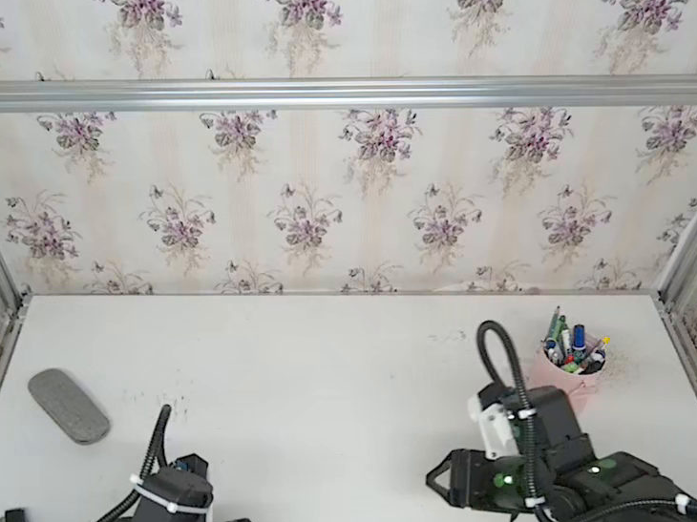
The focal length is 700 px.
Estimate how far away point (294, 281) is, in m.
1.229
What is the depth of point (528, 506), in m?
0.660
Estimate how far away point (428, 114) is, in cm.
102.9
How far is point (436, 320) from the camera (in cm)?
122.4
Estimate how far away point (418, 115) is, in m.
1.031
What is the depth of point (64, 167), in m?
1.063
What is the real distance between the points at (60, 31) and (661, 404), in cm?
101.7
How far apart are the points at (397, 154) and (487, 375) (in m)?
0.443
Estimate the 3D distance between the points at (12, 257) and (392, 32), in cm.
71.6
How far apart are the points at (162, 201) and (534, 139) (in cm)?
58.4
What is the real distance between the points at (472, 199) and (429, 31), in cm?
28.6
